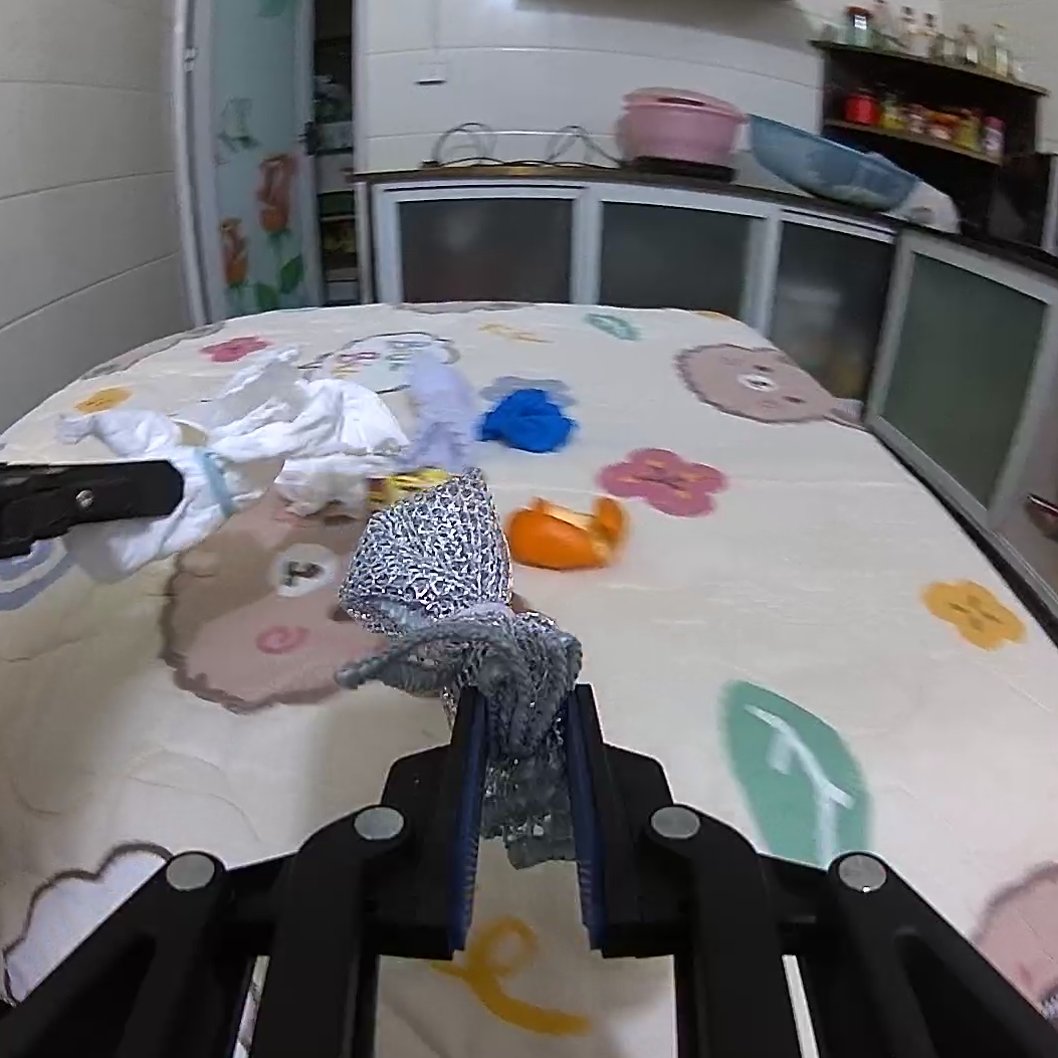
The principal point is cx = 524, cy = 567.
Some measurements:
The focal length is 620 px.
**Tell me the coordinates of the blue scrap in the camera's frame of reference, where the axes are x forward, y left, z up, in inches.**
[16.3, 0.0, 3.4]

